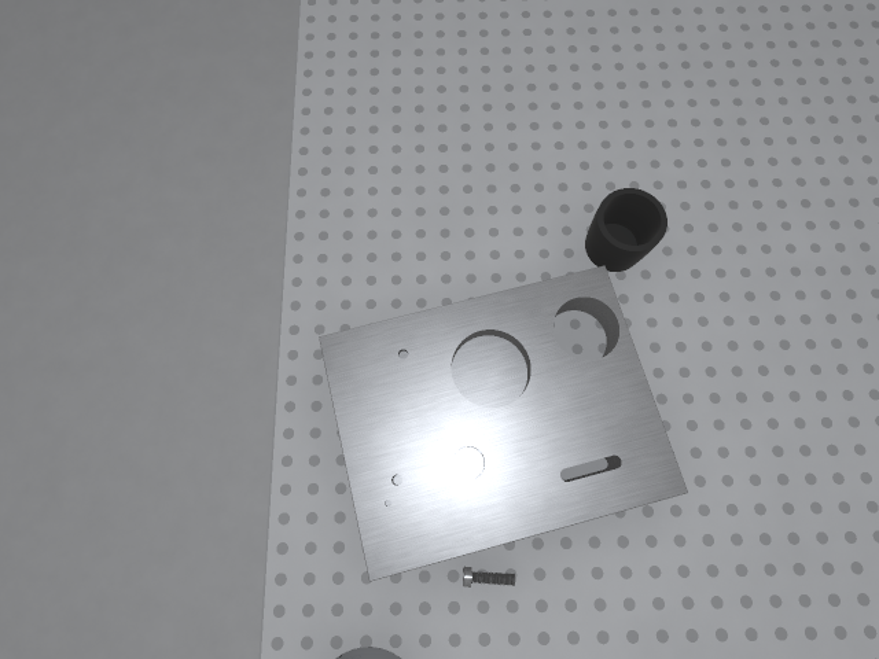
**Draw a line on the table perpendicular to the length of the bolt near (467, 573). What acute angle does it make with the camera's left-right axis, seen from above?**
around 85°

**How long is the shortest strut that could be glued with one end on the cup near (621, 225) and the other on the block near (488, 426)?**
around 1 centimeter

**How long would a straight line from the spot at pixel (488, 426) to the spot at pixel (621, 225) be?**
around 20 centimeters

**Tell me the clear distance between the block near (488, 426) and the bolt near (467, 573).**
around 1 centimeter

